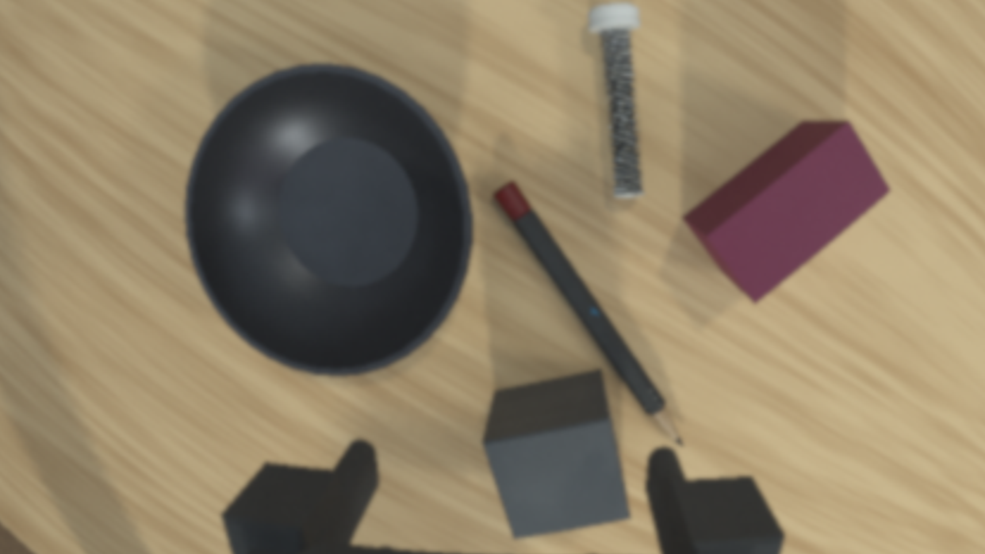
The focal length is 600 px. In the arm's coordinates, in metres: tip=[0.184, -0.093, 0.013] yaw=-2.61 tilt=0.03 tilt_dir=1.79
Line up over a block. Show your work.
Block: at (555, 455)
Going straight down, the gripper lands at: (529, 338)
Error right in the image ≈ 0.012 m
Error up in the image ≈ -0.028 m
Image right, in the arm's axes = (cos(yaw), sin(yaw)) = (cos(-2.61), sin(-2.61)) = (-0.862, -0.507)
Image up, in the arm's axes = (-sin(yaw), cos(yaw)) = (0.507, -0.862)
Move = error right × image right + error up × image up = 0.012 × (-0.862, -0.507) + (-0.028) × (0.507, -0.862) = (-0.025, 0.018) m
Goal = tip + move = (0.184, -0.093) + (-0.025, 0.018) = (0.159, -0.075) m
Length of the move = √((-0.025)² + 0.018²) = 0.031 m
Lined up before moving (within 0.02 m)? 0.031 ≥ 0.02, so no
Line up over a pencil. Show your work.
Pencil: at (584, 305)
Going straight down, the gripper lands at: (529, 338)
Error right in the image ≈ 0.021 m
Error up in the image ≈ 0.016 m
Image right, in the arm's axes = (cos(yaw), sin(yaw)) = (cos(-2.61), sin(-2.61)) = (-0.862, -0.507)
Image up, in the arm's axes = (-sin(yaw), cos(yaw)) = (0.507, -0.862)
Move = error right × image right + error up × image up = 0.021 × (-0.862, -0.507) + 0.016 × (0.507, -0.862) = (-0.010, -0.024) m
Goal = tip + move = (0.184, -0.093) + (-0.010, -0.024) = (0.174, -0.117) m
Length of the move = √((-0.010)² + (-0.024)²) = 0.026 m
Lined up before moving (within 0.02 m)? 0.026 ≥ 0.02, so no
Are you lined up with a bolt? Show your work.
Bolt: at (619, 82)
Going straight down, the gripper lands at: (529, 338)
Error right in the image ≈ 0.032 m
Error up in the image ≈ 0.100 m
Image right, in the arm's axes = (cos(yaw), sin(yaw)) = (cos(-2.61), sin(-2.61)) = (-0.862, -0.507)
Image up, in the arm's axes = (-sin(yaw), cos(yaw)) = (0.507, -0.862)
Move = error right × image right + error up × image up = 0.032 × (-0.862, -0.507) + 0.100 × (0.507, -0.862) = (0.023, -0.102) m
Goal = tip + move = (0.184, -0.093) + (0.023, -0.102) = (0.207, -0.195) m
Length of the move = √(0.023² + (-0.102)²) = 0.105 m
Lined up (within 0.02 m)? 0.105 ≥ 0.02, so no
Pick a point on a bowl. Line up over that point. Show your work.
Bowl: at (329, 219)
Going straight down, the gripper lands at: (529, 338)
Error right in the image ≈ -0.080 m
Error up in the image ≈ 0.049 m
Image right, in the arm's axes = (cos(yaw), sin(yaw)) = (cos(-2.61), sin(-2.61)) = (-0.862, -0.507)
Image up, in the arm's axes = (-sin(yaw), cos(yaw)) = (0.507, -0.862)
Move = error right × image right + error up × image up = -0.080 × (-0.862, -0.507) + 0.049 × (0.507, -0.862) = (0.094, -0.002) m
Goal = tip + move = (0.184, -0.093) + (0.094, -0.002) = (0.278, -0.095) m
Length of the move = √(0.094² + (-0.002)²) = 0.094 m
Lined up before moving (within 0.02 m)? 0.094 ≥ 0.02, so no
